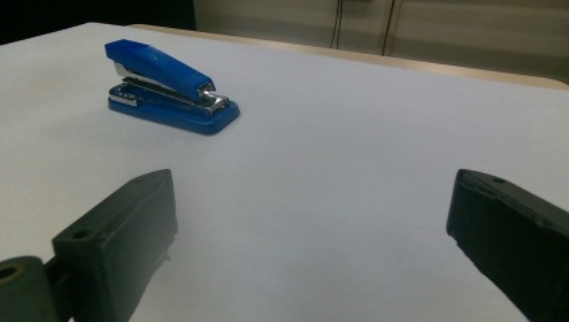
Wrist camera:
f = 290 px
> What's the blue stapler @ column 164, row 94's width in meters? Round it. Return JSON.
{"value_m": 0.06}
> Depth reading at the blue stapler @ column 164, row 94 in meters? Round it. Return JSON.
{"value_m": 0.27}
